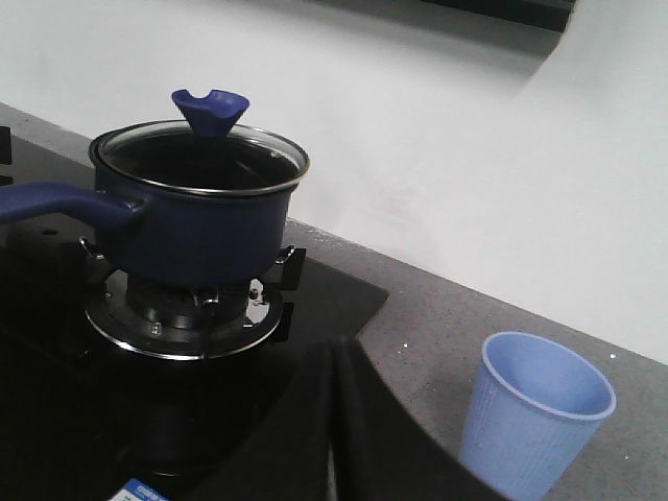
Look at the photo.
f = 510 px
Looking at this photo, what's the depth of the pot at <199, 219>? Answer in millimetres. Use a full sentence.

From where the picture was taken, the pot at <199, 219> is about 369 millimeters away.

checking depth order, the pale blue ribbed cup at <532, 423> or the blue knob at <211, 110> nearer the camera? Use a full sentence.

In the depth comparison of the pale blue ribbed cup at <532, 423> and the blue knob at <211, 110>, the closer one is the pale blue ribbed cup.

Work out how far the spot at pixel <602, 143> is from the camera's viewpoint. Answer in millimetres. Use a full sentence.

In this image, the depth of the spot at pixel <602, 143> is roughly 516 millimeters.

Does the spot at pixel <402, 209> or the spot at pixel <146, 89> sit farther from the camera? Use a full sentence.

Of the spot at pixel <402, 209> and the spot at pixel <146, 89>, the more remote from the camera is the spot at pixel <146, 89>.

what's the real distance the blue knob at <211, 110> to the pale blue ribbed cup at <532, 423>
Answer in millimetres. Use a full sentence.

The distance from the blue knob at <211, 110> to the pale blue ribbed cup at <532, 423> is 316 millimeters.

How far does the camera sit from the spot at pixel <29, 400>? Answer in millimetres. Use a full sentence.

The distance between the camera and the spot at pixel <29, 400> comes out to 351 millimeters.

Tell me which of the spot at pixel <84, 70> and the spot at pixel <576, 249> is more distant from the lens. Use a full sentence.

Between the spot at pixel <84, 70> and the spot at pixel <576, 249>, the greater distance from the camera belongs to the spot at pixel <84, 70>.

